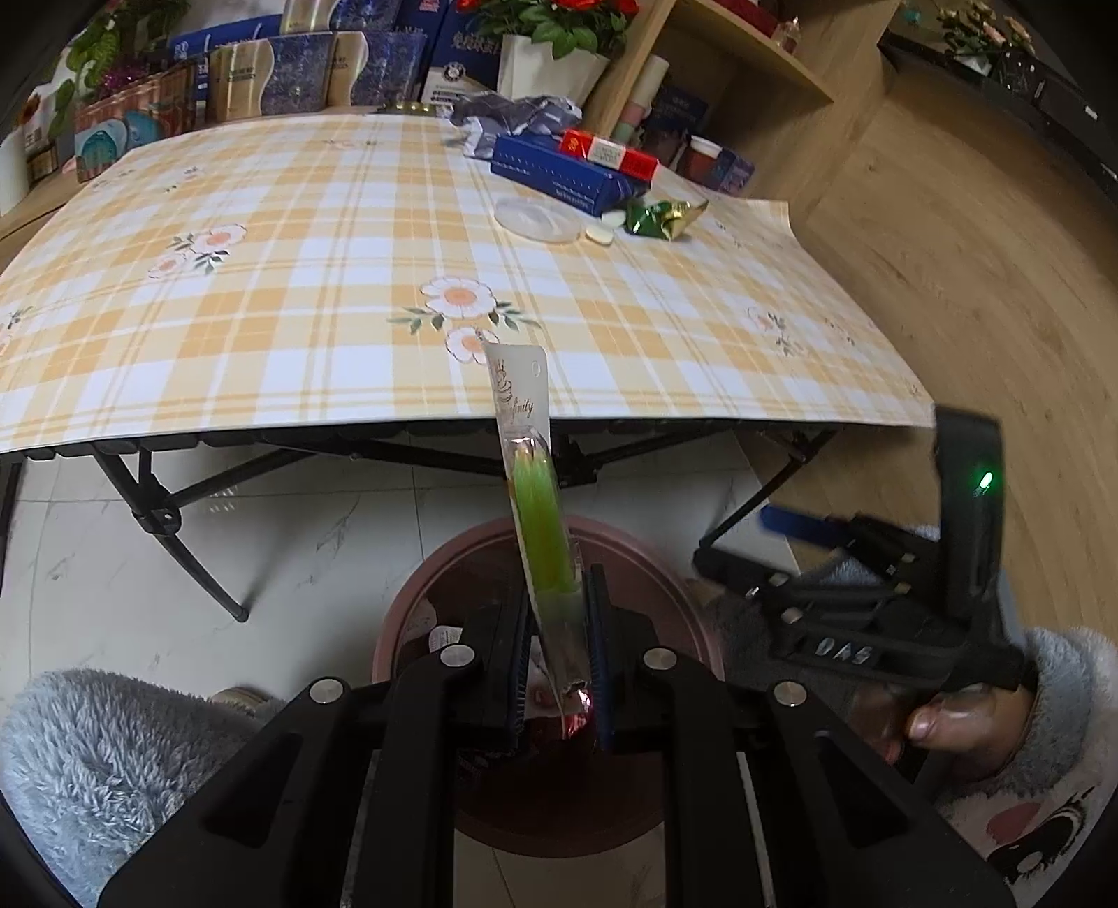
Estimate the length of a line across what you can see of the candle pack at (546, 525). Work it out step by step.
Physical size ≈ 1.3 cm
Edge pixels: (516, 531), (565, 522)
Apparent size = √((565 - 516)² + (531 - 522)²) = 50 px
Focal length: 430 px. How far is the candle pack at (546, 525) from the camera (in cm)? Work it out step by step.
Distance = focal length · physical size / apparent size = 430 · 1.3 / 50 = 11.2 cm
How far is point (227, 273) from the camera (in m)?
0.17
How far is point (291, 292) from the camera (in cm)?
17.4
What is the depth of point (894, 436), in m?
0.65
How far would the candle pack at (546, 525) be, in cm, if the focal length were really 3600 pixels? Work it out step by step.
Distance = focal length · physical size / apparent size = 3600 · 1.3 / 50 = 93.6 cm
